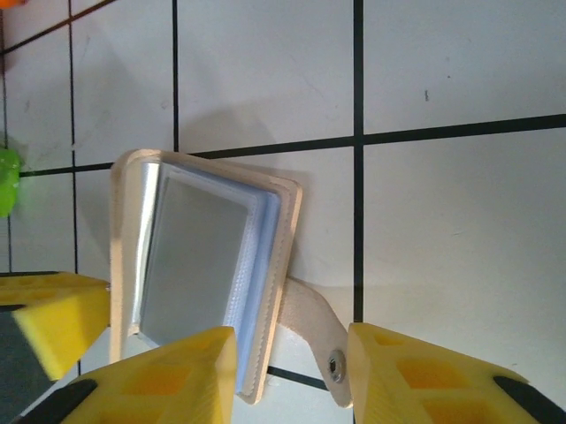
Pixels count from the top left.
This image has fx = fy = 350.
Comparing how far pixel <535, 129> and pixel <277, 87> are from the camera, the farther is pixel <277, 87>.
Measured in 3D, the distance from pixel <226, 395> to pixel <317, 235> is 7.7 cm.
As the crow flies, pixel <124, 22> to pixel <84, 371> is 22.8 cm.
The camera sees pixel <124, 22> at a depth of 20.3 cm.
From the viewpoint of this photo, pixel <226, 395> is 8.1 cm away.
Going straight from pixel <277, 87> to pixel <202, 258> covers 8.5 cm.
